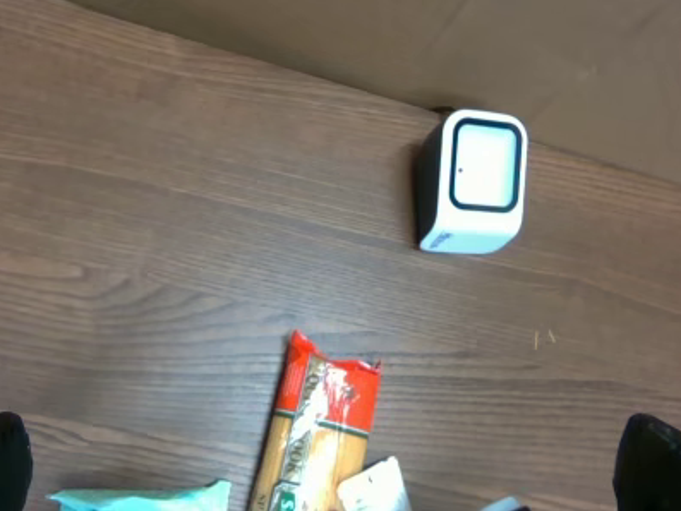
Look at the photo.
distance from camera to pixel <88, 246>:
47.4 centimeters
pixel <47, 141> depth estimate:
48.9 centimeters
range to pixel <153, 386>:
45.8 centimeters
Euclidean pixel <347, 484>–pixel <47, 141>:
39.7 centimeters
lens-to-pixel <347, 484> distance:
45.4 centimeters
